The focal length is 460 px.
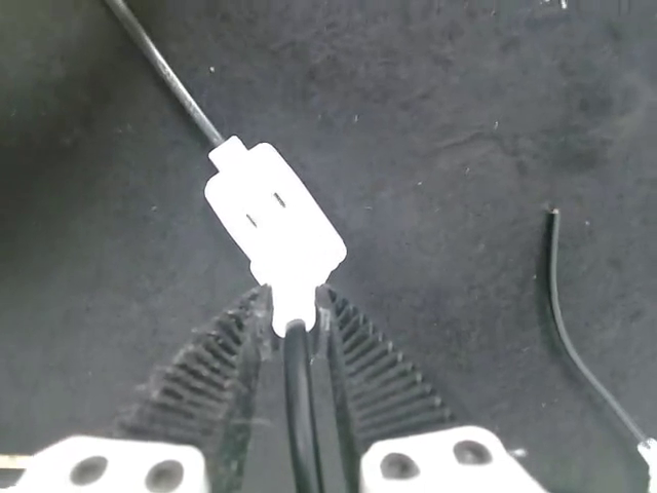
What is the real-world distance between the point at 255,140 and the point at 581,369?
0.173 meters

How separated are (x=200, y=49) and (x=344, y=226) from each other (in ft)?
0.263

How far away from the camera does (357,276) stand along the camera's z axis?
0.186 meters

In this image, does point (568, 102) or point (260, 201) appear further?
point (568, 102)

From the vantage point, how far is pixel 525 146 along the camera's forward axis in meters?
0.179

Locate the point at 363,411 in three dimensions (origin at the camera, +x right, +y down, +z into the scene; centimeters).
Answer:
(0.8, 3.2, 8.7)

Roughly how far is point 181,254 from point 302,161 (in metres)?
0.058

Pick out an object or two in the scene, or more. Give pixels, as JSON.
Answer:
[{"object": "black cord", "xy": [299, 390]}]

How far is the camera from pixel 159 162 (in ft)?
0.546

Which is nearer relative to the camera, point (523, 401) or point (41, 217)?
point (41, 217)

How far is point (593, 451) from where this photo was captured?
224 millimetres

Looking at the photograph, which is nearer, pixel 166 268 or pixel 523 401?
pixel 166 268

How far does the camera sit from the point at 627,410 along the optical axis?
21.9 centimetres

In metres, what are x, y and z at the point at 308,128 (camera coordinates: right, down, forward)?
(-0.005, -0.040, 0.168)

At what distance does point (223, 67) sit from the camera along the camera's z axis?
16.0 centimetres

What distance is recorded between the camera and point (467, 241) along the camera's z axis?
0.187m

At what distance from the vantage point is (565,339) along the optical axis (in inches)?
8.03

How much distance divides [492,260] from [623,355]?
0.269 ft
